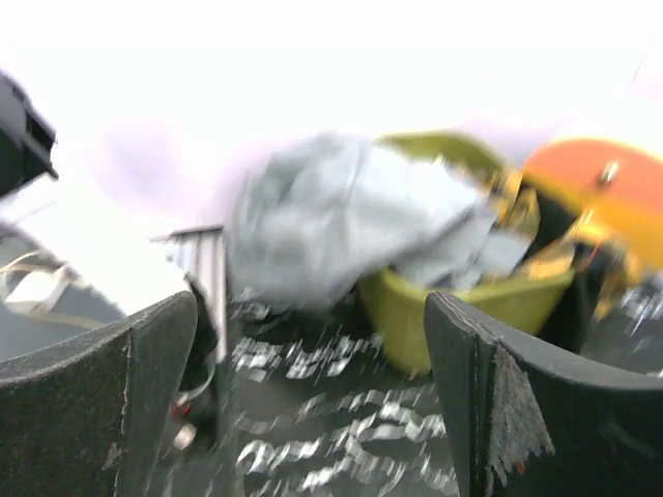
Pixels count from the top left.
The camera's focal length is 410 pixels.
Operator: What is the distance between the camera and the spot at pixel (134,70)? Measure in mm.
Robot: 568
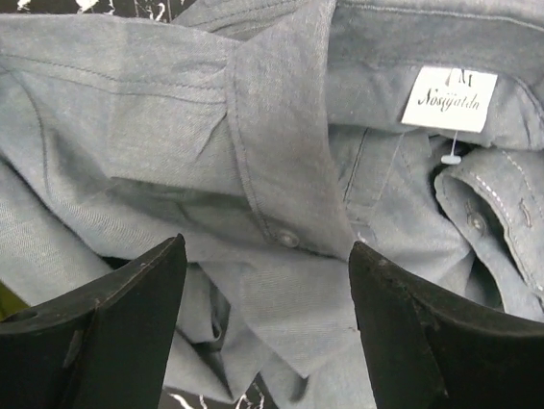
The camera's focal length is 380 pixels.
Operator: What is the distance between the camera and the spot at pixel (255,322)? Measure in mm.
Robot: 179
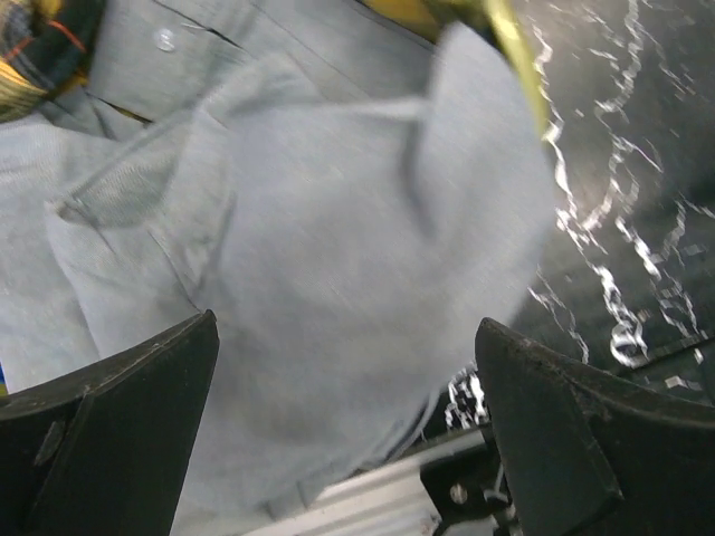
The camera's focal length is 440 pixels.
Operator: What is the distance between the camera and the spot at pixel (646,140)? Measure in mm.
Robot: 319
